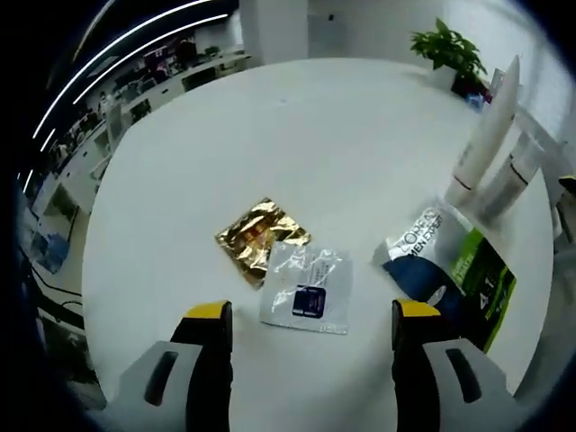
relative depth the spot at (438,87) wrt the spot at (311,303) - 40.1 centimetres
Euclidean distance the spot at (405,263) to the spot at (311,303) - 8.0 centimetres
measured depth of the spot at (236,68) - 211.2 centimetres
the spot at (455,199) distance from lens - 16.3 centimetres
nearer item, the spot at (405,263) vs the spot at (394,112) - the spot at (405,263)
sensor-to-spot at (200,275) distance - 13.9 centimetres
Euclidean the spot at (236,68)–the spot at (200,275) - 330.0 centimetres
